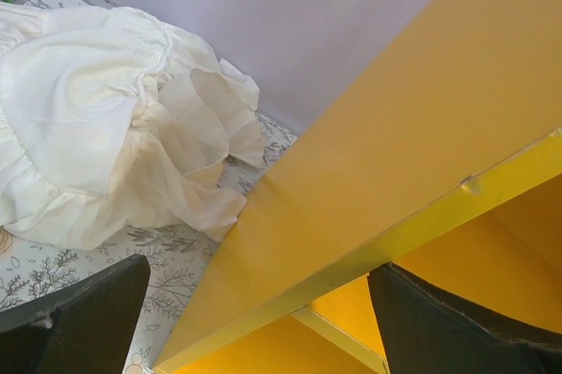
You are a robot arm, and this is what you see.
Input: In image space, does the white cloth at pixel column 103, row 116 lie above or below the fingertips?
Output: above
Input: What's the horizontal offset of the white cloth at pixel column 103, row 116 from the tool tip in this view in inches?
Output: left: 4.6
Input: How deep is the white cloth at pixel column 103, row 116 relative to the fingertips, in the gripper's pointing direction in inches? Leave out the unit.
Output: 6.2
